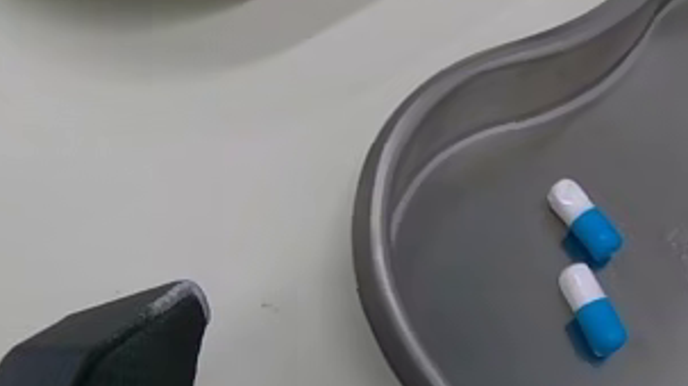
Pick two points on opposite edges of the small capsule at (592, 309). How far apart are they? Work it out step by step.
Real span ≈ 2.0 cm
Edge pixels: (571, 266), (614, 354)
Apparent span = √((614 - 571)² + (354 - 266)²) = 98 px
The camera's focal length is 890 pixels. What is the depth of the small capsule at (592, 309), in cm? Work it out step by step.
Depth = focal length · real span / apparent span = 890 · 2.0 / 98 = 18.2 cm
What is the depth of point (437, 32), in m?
0.21
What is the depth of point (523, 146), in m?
0.20
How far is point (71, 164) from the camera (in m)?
0.18
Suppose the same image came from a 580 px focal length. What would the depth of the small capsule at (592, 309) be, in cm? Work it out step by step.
Depth = focal length · real span / apparent span = 580 · 2.0 / 98 = 11.8 cm
